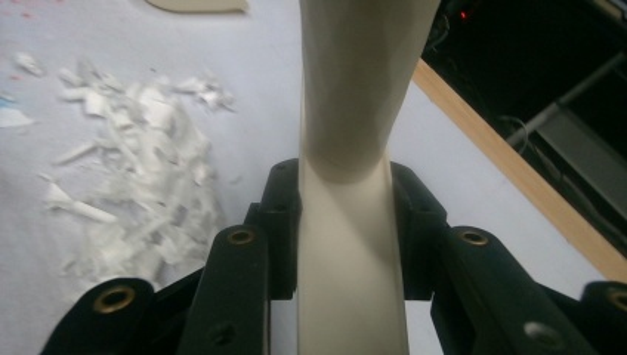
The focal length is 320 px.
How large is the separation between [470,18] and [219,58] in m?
1.689

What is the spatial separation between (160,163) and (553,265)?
337 millimetres

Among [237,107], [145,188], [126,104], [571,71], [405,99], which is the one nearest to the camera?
[145,188]

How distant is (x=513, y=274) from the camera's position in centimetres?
6.0

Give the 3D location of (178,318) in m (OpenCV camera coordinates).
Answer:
(-0.027, 0.028, 0.064)

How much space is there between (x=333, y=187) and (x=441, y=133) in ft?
0.945

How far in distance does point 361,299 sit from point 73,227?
16.9cm

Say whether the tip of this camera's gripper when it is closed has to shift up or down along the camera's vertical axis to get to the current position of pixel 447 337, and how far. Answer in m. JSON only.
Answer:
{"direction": "down", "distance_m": 0.028}

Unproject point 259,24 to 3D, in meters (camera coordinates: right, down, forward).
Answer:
(-0.057, -0.164, 0.343)

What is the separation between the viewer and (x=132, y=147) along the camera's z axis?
0.209 m

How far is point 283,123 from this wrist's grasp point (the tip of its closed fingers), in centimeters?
16.9

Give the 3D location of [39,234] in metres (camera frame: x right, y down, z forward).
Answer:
(-0.140, 0.029, 0.164)

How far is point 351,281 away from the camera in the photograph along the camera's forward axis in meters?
0.077

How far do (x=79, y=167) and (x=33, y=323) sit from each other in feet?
0.281

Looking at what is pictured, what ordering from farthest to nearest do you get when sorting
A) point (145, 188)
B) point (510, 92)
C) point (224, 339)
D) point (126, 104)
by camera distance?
point (510, 92), point (126, 104), point (145, 188), point (224, 339)

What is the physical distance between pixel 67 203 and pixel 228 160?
0.315 ft

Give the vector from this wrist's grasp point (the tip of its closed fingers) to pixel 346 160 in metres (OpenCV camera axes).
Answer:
(0.001, -0.011, -0.019)

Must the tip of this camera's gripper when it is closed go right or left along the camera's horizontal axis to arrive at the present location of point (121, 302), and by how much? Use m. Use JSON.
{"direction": "left", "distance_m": 0.044}

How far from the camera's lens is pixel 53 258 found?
16.0cm

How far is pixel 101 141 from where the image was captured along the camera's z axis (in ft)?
0.670

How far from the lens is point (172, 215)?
0.630 ft

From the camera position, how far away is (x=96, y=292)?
0.059 m

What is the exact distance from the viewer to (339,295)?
76 millimetres

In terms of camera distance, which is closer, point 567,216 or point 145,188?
point 145,188

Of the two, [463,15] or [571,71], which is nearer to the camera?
[571,71]

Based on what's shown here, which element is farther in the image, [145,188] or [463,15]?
[463,15]

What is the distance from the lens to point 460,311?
64 mm
